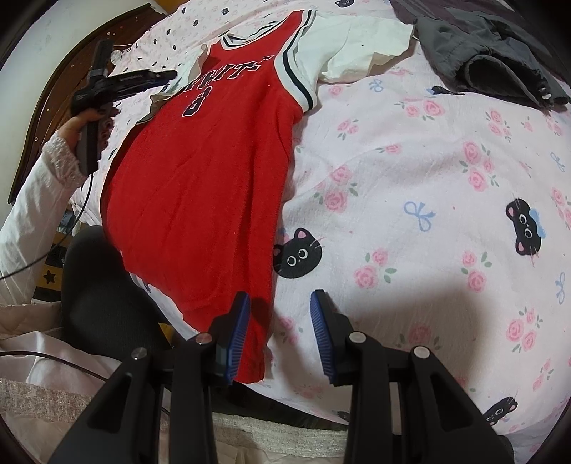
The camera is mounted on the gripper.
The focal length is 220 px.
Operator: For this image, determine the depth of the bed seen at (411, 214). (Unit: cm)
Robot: 9.9cm.
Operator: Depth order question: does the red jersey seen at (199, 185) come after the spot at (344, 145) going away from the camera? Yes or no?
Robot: Yes
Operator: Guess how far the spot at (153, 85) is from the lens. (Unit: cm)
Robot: I'd estimate 26.5cm.
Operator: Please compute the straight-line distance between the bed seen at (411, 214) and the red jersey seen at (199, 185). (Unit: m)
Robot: Approximately 0.150m.
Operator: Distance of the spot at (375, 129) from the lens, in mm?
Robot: Estimated at 120mm.
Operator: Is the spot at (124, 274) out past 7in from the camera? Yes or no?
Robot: Yes
